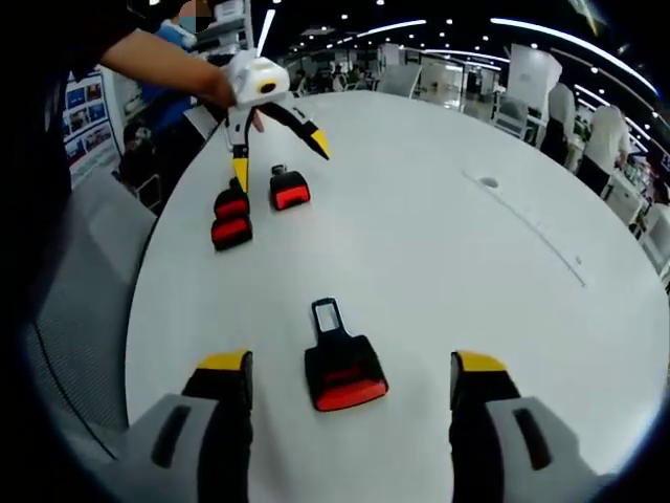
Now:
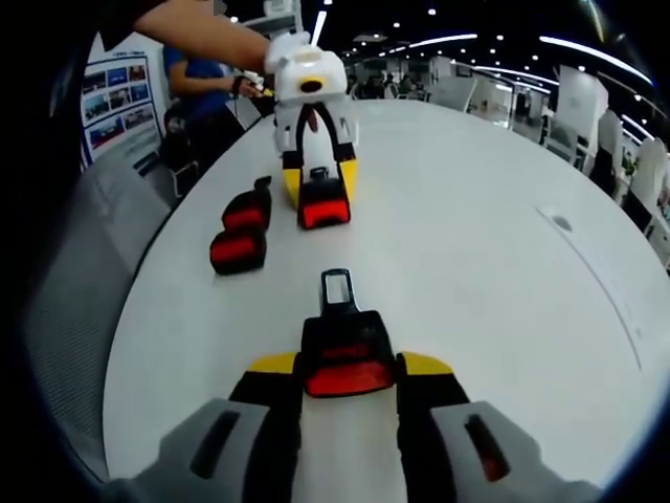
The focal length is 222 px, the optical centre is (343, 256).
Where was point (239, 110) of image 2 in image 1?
[197, 119]
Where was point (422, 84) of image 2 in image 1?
[370, 71]
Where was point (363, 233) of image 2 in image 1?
[323, 206]
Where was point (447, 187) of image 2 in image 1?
[387, 165]
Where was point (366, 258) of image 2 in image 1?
[328, 222]
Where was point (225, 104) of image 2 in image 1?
[184, 113]
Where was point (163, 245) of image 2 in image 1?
[158, 244]
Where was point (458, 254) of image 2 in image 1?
[395, 211]
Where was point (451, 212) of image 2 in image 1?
[390, 183]
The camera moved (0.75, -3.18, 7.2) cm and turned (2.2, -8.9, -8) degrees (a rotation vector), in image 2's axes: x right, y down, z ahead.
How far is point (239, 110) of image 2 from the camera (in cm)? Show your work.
In image 1: (197, 119)
Lens distortion: too large to triangulate
Depth ~ 86.1 cm
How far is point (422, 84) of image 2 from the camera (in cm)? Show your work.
In image 1: (370, 71)
Lens distortion: too large to triangulate
Depth ~ 409.9 cm
